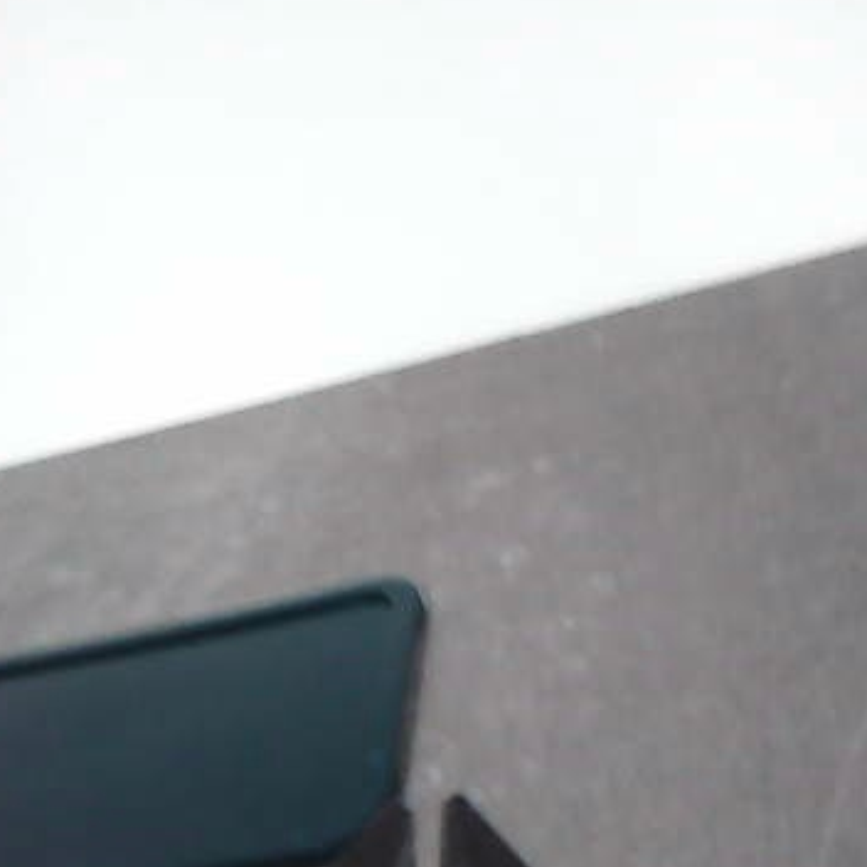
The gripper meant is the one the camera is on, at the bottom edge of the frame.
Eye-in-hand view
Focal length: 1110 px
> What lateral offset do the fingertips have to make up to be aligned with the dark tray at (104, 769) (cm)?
Best guess: 12.7 cm to the left.
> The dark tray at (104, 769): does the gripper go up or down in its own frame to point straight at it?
The gripper should go down.
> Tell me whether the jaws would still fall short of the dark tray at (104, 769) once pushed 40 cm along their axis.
No
